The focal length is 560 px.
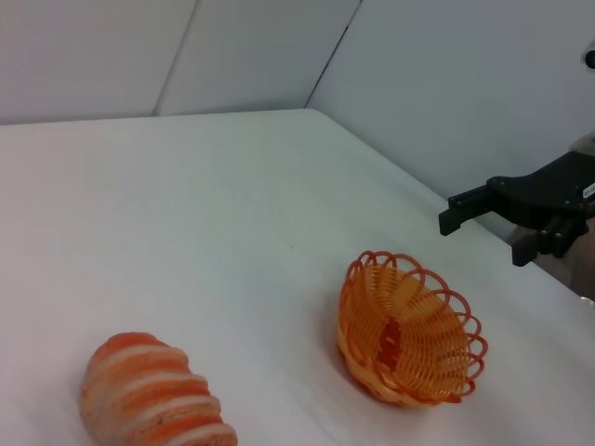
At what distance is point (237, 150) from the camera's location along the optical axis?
2.170 ft

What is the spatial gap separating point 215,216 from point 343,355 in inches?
6.71

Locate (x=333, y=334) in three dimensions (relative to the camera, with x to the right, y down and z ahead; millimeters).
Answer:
(34, 89, 461)

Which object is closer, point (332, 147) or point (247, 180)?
point (247, 180)

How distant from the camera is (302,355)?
1.375 feet

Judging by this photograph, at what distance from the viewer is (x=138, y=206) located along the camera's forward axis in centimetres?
46.7

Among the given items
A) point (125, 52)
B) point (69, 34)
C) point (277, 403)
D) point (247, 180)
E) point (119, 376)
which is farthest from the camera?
point (247, 180)

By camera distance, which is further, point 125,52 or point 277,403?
point 125,52

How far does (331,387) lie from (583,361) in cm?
40.2

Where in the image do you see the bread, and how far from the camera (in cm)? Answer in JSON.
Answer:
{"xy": [153, 394], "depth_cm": 27.7}

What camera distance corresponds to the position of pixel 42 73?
47.0cm

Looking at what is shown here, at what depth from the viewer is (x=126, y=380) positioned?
280 millimetres

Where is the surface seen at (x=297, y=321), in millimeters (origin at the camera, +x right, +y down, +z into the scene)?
(5, 77, 450)

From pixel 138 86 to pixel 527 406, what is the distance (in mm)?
484

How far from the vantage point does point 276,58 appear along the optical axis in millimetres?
787

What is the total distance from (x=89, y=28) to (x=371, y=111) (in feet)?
1.827

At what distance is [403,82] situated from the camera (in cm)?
91.0

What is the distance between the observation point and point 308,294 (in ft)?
1.605

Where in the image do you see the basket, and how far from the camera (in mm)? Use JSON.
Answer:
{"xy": [437, 334], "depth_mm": 492}
